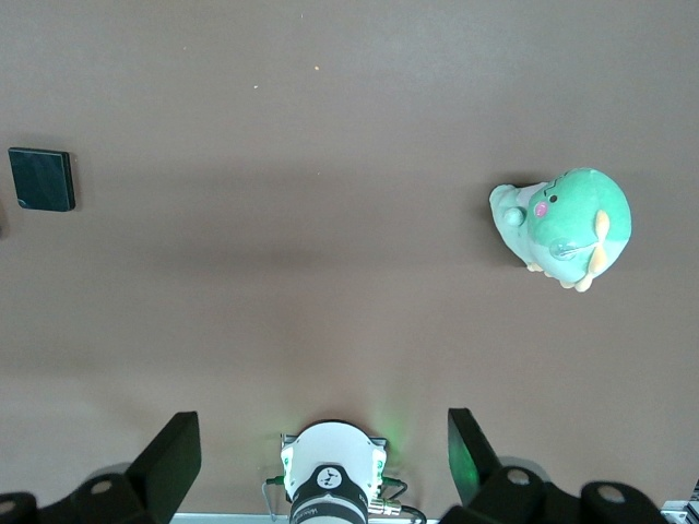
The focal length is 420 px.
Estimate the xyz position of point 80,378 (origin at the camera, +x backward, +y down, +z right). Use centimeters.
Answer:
(-72.0, 19.7, -46.8)

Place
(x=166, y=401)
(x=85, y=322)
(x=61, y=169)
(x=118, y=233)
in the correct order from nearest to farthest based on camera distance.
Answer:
(x=61, y=169)
(x=118, y=233)
(x=85, y=322)
(x=166, y=401)

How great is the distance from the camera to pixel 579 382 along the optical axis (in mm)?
707

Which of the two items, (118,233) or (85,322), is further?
(85,322)

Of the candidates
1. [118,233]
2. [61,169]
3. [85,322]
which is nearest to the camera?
[61,169]

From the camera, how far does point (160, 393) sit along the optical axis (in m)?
0.73

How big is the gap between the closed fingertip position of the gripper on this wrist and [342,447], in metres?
0.59

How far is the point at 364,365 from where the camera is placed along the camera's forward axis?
2.298 feet

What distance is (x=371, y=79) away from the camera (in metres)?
0.54

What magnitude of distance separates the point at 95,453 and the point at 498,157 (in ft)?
2.85

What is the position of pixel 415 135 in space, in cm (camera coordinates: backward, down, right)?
(-56.8, -17.2, 8.5)

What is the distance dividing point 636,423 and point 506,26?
68.6 centimetres

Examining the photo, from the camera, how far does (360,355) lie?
69.4 centimetres

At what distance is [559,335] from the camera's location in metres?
0.68

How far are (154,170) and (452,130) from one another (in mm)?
415

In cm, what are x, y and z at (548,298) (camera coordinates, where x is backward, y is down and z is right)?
(-65.1, 5.4, 30.4)

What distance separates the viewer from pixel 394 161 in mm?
580

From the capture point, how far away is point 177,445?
5.12 inches

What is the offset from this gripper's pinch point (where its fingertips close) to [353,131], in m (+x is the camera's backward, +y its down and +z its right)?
(-0.403, -0.237, 0.012)

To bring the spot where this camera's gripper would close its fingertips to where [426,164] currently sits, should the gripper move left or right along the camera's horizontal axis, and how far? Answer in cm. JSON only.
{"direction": "right", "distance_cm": 11.3}

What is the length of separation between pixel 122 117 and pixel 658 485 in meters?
1.10

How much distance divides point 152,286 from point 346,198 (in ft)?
1.10

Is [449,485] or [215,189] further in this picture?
[449,485]

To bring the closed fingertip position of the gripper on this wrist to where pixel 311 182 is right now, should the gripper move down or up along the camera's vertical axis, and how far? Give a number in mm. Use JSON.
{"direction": "up", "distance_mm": 173}

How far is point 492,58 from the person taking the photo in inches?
20.93

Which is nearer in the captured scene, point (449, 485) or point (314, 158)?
point (314, 158)

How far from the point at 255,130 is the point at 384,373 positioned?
431mm
